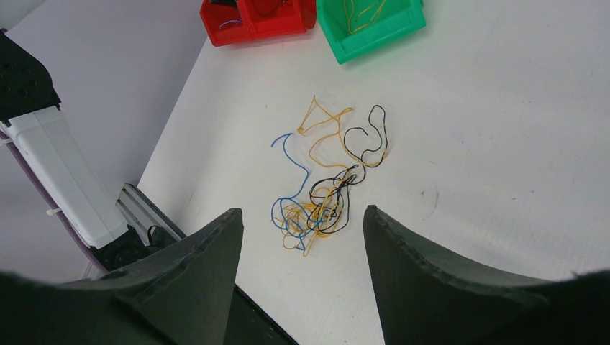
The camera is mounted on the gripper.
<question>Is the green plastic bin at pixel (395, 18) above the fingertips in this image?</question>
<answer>Yes.</answer>
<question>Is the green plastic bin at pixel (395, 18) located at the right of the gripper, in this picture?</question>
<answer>Yes.</answer>
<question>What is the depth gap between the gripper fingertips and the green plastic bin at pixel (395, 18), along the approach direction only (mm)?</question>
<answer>Around 306 millimetres to go.</answer>
